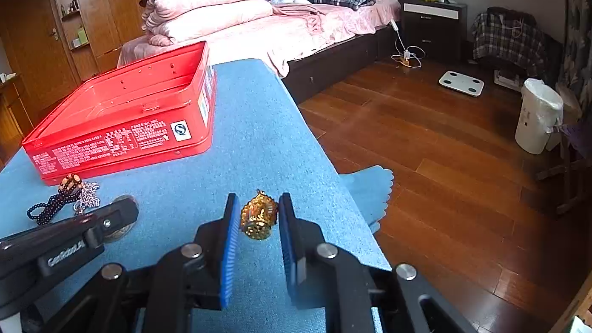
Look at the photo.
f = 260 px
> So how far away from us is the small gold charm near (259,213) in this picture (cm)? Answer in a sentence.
From the lens, the small gold charm near (259,213) is about 12.2 cm away.
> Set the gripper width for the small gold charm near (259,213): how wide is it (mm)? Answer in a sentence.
A gripper closing on the small gold charm near (259,213) needs an opening of about 22 mm.
